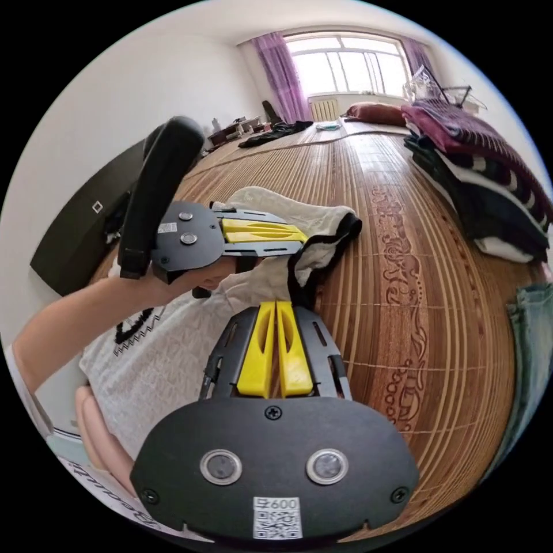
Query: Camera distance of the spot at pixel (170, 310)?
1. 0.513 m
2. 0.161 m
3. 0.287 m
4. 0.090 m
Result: 3
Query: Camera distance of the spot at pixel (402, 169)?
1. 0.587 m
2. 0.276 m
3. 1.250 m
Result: 2
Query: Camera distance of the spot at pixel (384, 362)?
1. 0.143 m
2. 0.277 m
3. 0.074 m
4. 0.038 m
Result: 1
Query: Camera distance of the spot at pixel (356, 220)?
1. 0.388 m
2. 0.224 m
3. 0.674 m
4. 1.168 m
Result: 2
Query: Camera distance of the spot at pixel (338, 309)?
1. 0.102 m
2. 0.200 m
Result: 2
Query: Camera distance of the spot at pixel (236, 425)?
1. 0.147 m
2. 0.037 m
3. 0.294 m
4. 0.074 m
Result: 2
